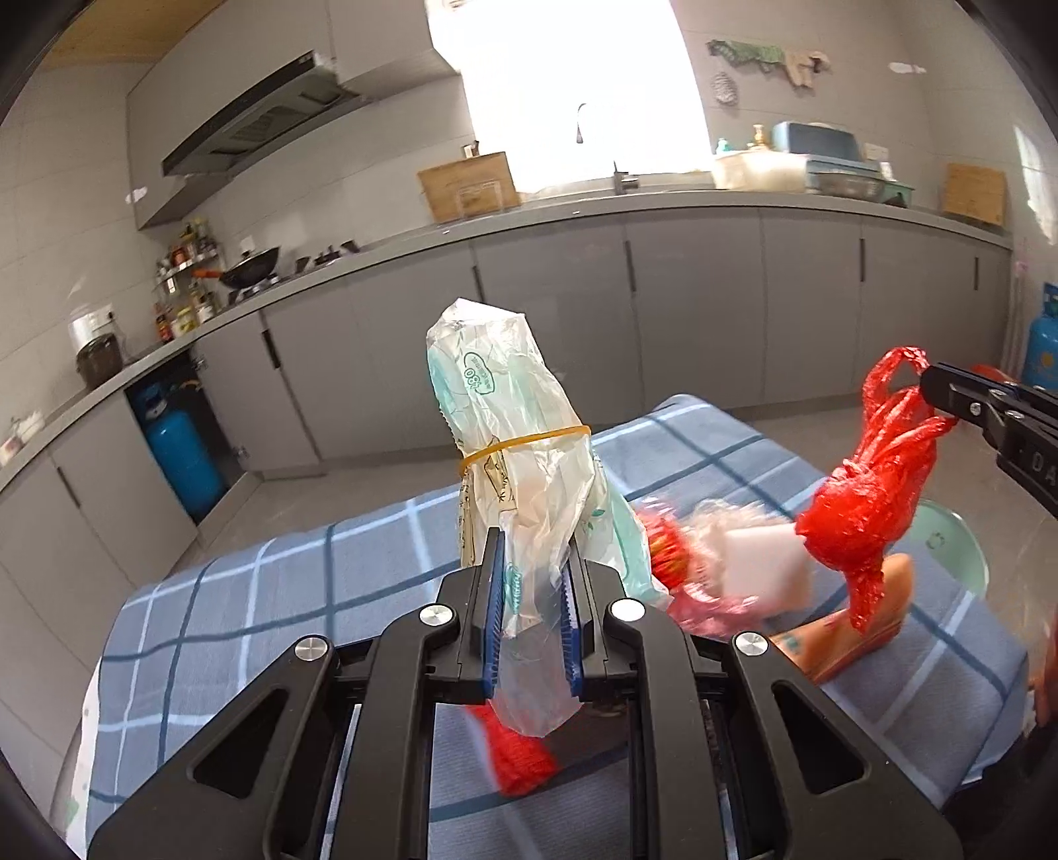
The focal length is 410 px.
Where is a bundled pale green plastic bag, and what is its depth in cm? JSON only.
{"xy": [545, 491], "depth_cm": 12.7}
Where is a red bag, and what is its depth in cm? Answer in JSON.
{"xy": [861, 509], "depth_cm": 12.1}
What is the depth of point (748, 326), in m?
1.09
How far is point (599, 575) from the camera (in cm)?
9.2
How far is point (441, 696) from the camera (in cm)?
6.3
